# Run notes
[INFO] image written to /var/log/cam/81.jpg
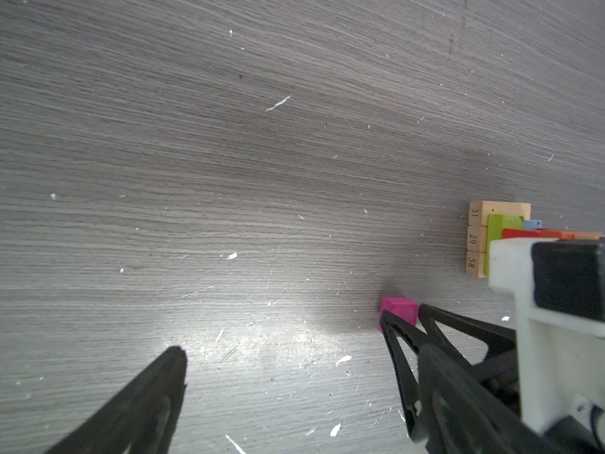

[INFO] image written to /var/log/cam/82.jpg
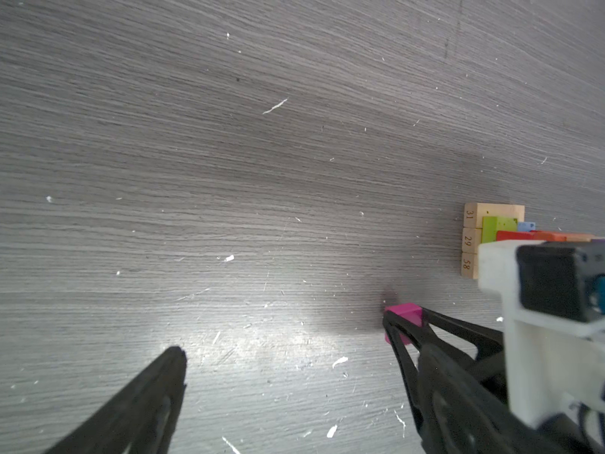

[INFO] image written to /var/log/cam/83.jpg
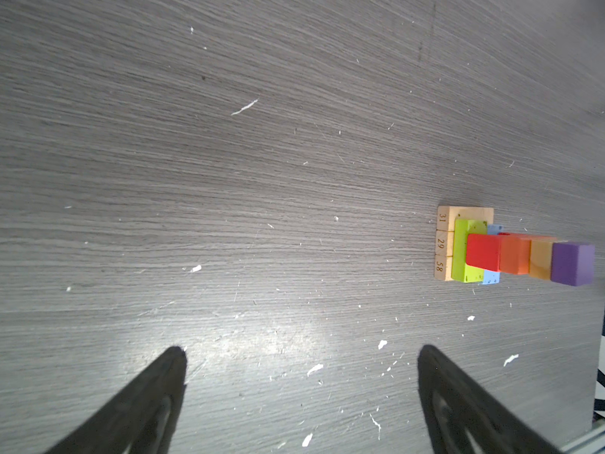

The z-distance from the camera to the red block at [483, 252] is 24 centimetres.
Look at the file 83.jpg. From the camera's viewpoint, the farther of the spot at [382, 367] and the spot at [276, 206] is the spot at [382, 367].
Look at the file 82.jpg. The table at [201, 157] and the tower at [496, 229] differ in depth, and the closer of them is the table.
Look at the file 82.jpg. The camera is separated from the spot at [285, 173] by 20 centimetres.
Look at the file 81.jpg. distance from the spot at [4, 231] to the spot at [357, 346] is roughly 26 centimetres
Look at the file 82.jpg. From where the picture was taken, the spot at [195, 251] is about 18 centimetres away.
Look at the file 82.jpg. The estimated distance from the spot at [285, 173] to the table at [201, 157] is 6 centimetres.
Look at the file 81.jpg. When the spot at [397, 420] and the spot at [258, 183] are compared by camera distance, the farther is the spot at [397, 420].
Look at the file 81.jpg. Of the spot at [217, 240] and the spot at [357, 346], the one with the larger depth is the spot at [357, 346].
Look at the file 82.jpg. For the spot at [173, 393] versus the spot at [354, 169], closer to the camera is the spot at [173, 393].
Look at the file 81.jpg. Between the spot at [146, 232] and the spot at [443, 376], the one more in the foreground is the spot at [443, 376].
